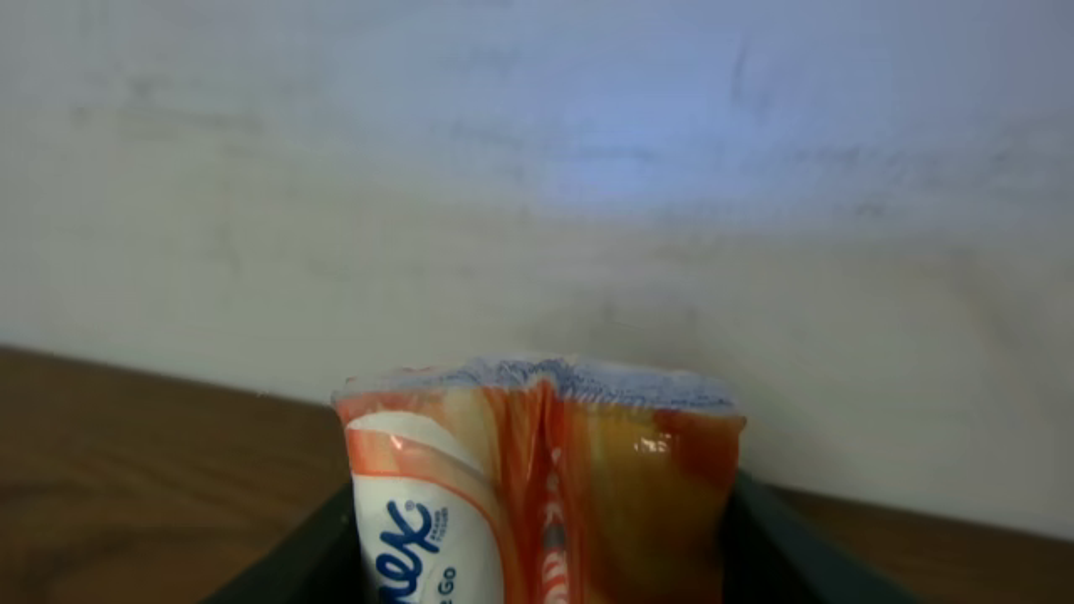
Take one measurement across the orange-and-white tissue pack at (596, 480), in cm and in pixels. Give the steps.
Physical size ≈ 5.2 cm
Opposite edges: (353, 480), (732, 480)
Size in the image = 732 − 353 = 379 px
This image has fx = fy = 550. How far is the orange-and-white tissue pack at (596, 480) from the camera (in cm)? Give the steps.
Depth = focal length × physical size ÷ size in the image = 550 × 5.2 ÷ 379 = 7.5 cm
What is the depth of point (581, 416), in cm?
7.2
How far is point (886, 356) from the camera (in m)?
0.19
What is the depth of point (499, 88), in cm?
16.7
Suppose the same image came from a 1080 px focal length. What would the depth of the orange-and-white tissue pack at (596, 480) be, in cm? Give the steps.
Depth = focal length × physical size ÷ size in the image = 1080 × 5.2 ÷ 379 = 14.8 cm
